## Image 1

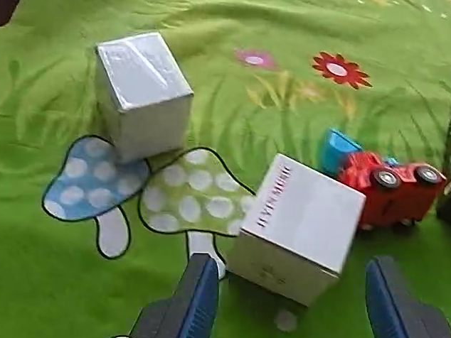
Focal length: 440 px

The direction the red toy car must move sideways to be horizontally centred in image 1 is left.
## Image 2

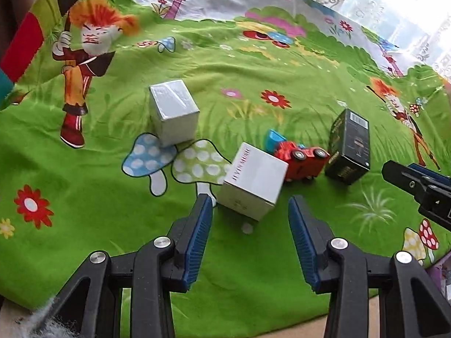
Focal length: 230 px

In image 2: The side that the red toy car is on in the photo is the right.
